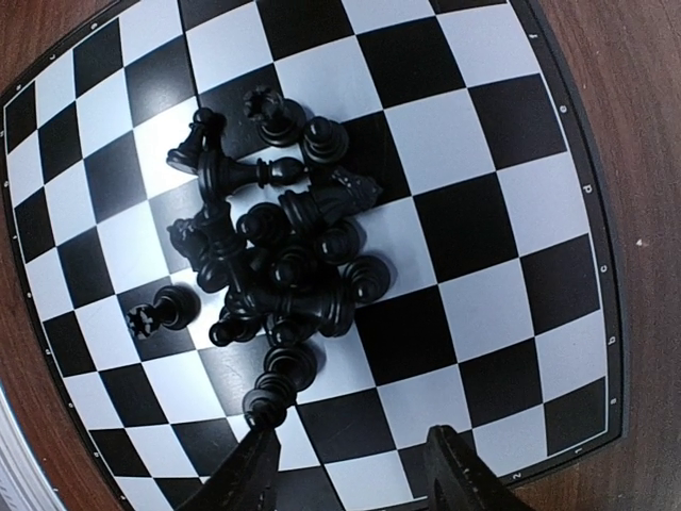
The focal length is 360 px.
1. Estimate the distance from the camera to pixel (530, 147).
Options: 115 millimeters | 55 millimeters
115 millimeters
2. how far is it pixel (445, 485) to pixel (470, 183)
Options: 255 millimeters | 156 millimeters | 95 millimeters
95 millimeters
3. Which sits in front relative to the camera, pixel (445, 485) or pixel (470, 183)?
Options: pixel (470, 183) | pixel (445, 485)
pixel (445, 485)
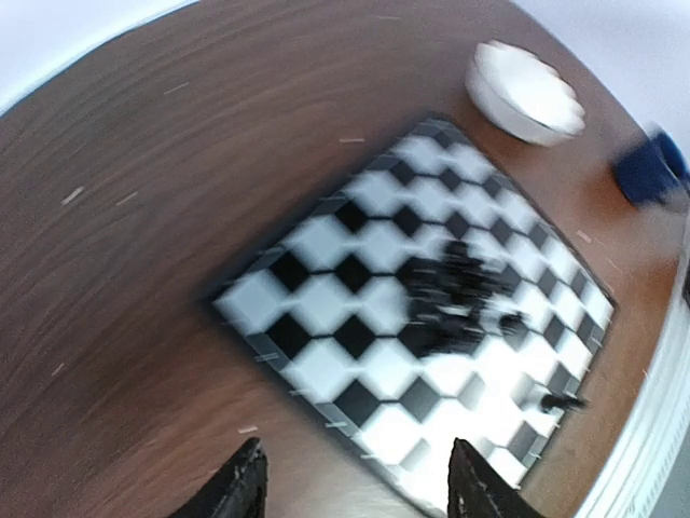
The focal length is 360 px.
4. Estimate the distance from the camera to pixel (592, 272).
Options: 582 millimeters | 317 millimeters | 173 millimeters | 94 millimeters
317 millimeters
5. how far is it pixel (278, 205) to pixel (592, 272)
Options: 309 millimeters | 515 millimeters
309 millimeters
6. Which sits in front relative to the camera, pixel (535, 83) or pixel (278, 205)?
Options: pixel (535, 83) | pixel (278, 205)
pixel (278, 205)
